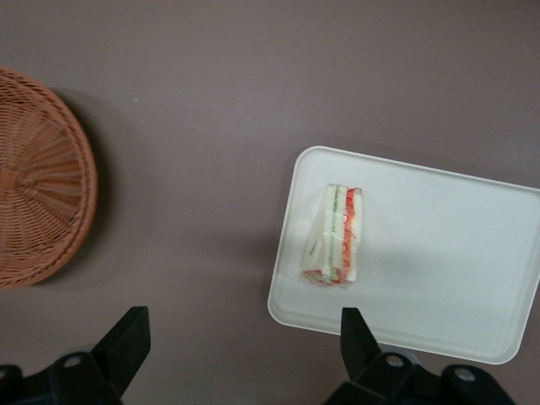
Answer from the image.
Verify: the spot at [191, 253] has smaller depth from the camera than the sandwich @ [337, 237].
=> nope
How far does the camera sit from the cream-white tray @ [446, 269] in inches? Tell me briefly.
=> Depth: 18.7 inches.
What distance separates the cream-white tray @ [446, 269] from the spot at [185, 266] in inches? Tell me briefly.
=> Looks like 15.1 inches.
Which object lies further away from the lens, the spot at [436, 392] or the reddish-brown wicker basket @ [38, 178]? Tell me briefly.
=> The reddish-brown wicker basket @ [38, 178] is further.
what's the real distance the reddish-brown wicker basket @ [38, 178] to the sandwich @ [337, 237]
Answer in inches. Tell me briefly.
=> It's about 16.7 inches.
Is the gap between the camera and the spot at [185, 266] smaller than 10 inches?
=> nope
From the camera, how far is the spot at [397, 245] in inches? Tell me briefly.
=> Around 18.7 inches.
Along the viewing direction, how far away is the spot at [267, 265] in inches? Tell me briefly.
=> 19.0 inches, roughly.
